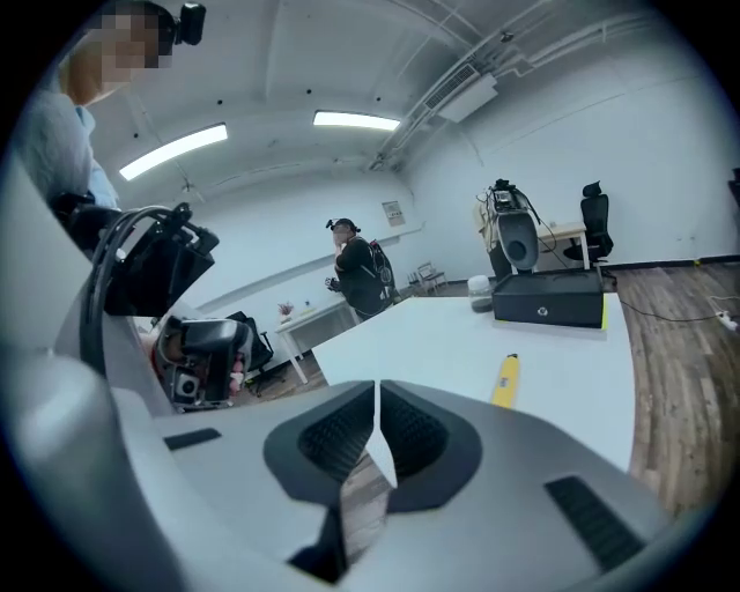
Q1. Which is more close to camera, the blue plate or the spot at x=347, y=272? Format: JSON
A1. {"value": null}

Q2. depth from camera for the utility knife
In feet, please. Format: JSON
A2. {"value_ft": 0.7}

Q3. Of the spot at x=282, y=354 and the spot at x=369, y=258, which sits deeper in the scene? Format: JSON
A3. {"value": "spot at x=282, y=354"}

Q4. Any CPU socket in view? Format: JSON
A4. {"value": false}

